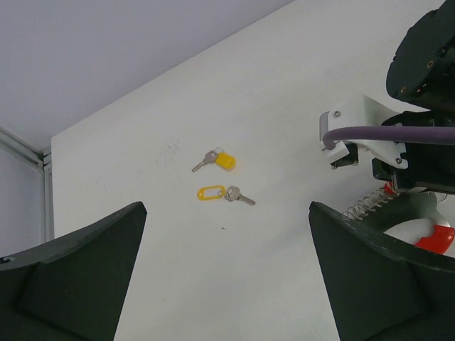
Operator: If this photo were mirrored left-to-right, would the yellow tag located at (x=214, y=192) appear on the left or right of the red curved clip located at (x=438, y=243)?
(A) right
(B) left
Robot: A
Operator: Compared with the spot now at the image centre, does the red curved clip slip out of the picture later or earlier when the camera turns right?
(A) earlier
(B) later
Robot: B
